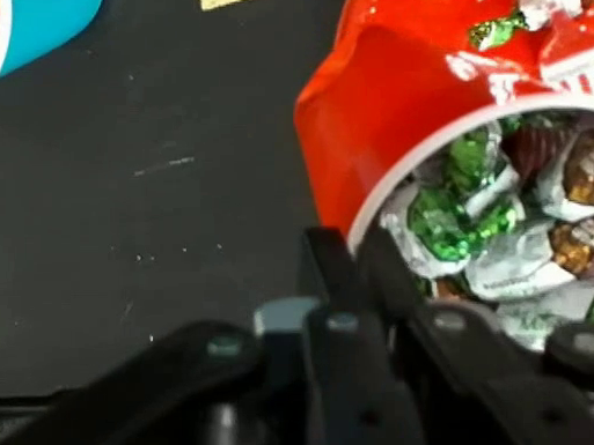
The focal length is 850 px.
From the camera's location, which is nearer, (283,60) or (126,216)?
(283,60)

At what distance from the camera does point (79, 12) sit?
0.360m

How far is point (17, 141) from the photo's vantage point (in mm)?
427

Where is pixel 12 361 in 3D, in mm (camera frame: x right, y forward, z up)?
(-165, 479, -81)

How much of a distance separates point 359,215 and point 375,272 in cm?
2.0

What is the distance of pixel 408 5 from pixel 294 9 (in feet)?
0.213

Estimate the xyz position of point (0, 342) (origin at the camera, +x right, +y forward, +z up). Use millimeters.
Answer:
(-171, 476, -70)

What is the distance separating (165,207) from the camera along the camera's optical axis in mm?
424

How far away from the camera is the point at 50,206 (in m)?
0.437

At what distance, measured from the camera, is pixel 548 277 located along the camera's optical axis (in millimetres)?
190

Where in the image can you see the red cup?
(379, 109)

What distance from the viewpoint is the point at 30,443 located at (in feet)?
0.321

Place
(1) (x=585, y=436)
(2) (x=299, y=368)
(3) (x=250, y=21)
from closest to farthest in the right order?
1. (1) (x=585, y=436)
2. (2) (x=299, y=368)
3. (3) (x=250, y=21)

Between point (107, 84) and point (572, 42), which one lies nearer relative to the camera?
point (572, 42)

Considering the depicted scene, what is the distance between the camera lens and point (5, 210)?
444 millimetres

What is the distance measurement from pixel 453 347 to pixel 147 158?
30.9 centimetres

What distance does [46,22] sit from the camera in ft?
1.058

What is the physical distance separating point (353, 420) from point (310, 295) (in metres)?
0.057
